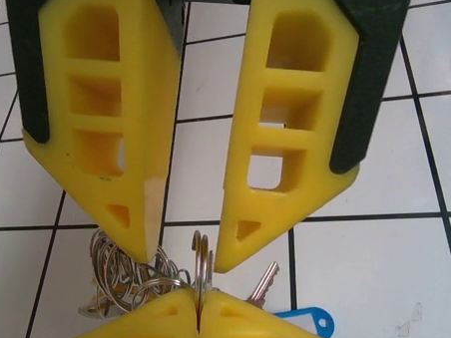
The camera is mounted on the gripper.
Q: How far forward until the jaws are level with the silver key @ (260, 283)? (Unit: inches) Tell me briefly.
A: 5.4 in.
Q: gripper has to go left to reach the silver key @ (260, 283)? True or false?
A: false
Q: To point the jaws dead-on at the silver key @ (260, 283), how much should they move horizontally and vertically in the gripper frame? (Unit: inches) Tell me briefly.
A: The gripper should go 1.7 in right and 4.7 in down.
